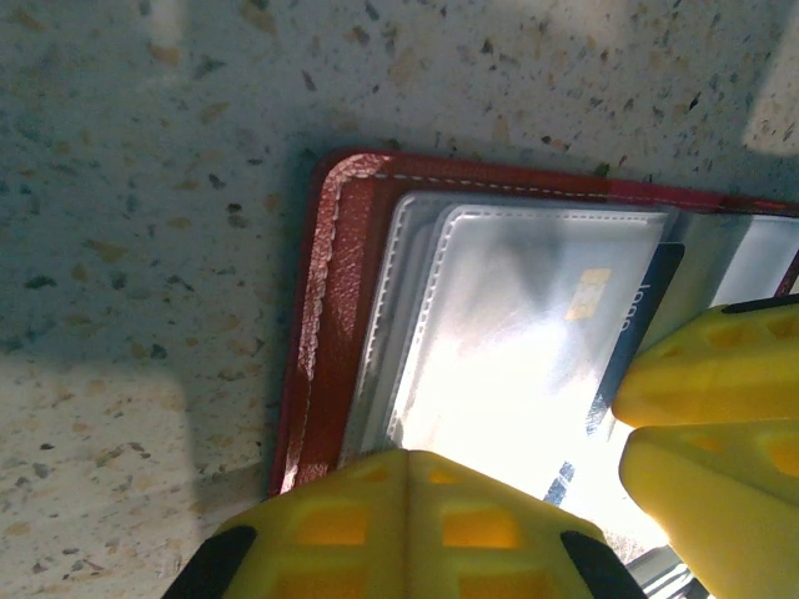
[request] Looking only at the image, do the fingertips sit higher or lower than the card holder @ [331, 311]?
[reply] lower
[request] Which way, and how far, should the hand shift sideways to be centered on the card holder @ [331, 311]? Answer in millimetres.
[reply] left: 12 mm
